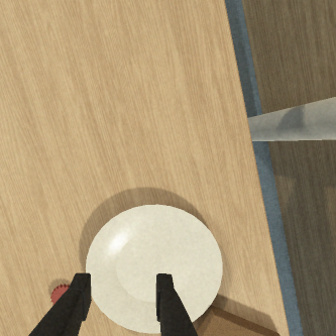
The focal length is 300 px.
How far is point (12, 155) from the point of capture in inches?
13.86

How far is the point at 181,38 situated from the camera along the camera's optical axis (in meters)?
0.361

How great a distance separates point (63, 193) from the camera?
361 mm

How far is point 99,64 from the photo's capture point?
354 mm

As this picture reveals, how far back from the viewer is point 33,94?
0.349m

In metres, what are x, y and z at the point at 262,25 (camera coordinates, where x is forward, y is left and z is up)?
(1.056, -0.307, 0.461)

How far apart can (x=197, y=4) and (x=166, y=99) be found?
10.9cm

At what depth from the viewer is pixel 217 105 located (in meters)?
0.370

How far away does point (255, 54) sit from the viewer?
1.156 meters

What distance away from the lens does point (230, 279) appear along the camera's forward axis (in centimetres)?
39.0

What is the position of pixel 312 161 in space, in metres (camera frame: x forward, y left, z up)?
(0.936, -0.431, 0.016)
